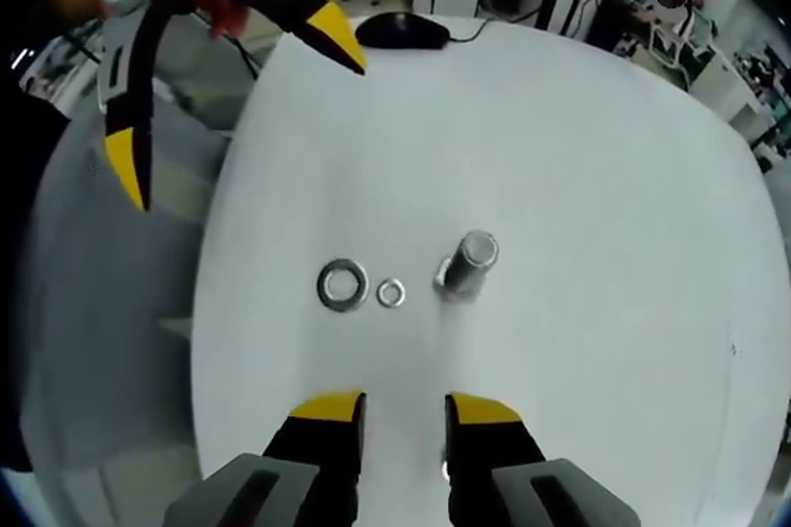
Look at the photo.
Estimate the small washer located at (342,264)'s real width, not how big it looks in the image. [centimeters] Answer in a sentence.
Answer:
The estimated width of the small washer located at (342,264) is 3.5 centimeters.
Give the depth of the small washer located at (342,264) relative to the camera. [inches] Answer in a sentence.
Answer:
The range from the camera to the small washer located at (342,264) is 7.8 inches.
